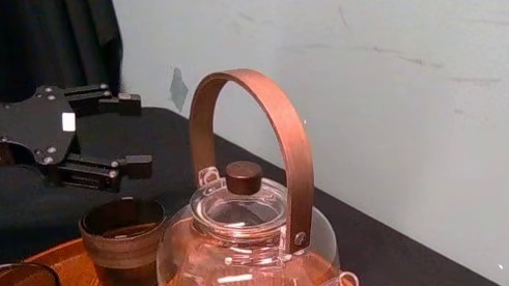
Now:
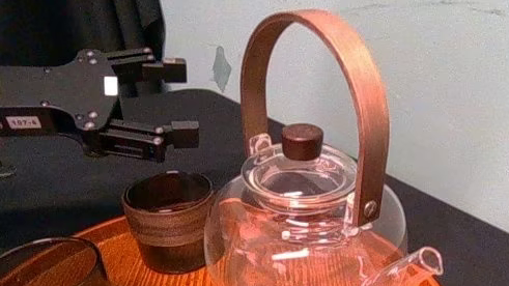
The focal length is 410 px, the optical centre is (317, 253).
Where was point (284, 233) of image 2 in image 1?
[227, 259]
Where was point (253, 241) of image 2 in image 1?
[201, 266]
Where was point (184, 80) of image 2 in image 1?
[138, 113]
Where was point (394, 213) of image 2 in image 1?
[326, 237]
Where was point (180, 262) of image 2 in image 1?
[135, 282]
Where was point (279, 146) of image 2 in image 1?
[224, 180]
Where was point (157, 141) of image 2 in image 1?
[112, 174]
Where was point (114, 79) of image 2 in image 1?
[72, 115]
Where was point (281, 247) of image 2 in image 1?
[226, 270]
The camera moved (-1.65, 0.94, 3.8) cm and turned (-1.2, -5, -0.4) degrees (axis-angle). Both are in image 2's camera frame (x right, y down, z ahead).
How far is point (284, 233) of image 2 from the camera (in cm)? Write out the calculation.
Match in image 1: (227, 259)
Lens distortion: small
With the camera's turn undone = (227, 259) rotated by (1.2, 5, 0.4) degrees = (264, 250)
Disparity in x = 264 - 284 = -20 px
Pixels from centre = 264 - 317 = -53 px
Depth = (focal length × move right - pixels from centre × move ahead) / disparity = (410 × (-1.65) - (-53) × 3.8) / (-20) = (-676.5 - (-201.4)) / (-20) = -475.1 / (-20) = 23.8 cm
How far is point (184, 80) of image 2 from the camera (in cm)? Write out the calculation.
Match in image 1: (138, 113)
Lens distortion: small
With the camera's turn undone = (138, 113) rotated by (1.2, 5, 0.4) degrees = (179, 107)
Disparity in y = 107 - 80 = 27 px
Pixels from centre = 107 - 253 = -146 px
Depth = (focal length × move down - pixels from centre × move ahead) / disparity = (410 × 0.94 - (-146) × 3.8) / 27 = (385.4 - (-554.8)) / 27 = 940.2 / 27 = 34.8 cm
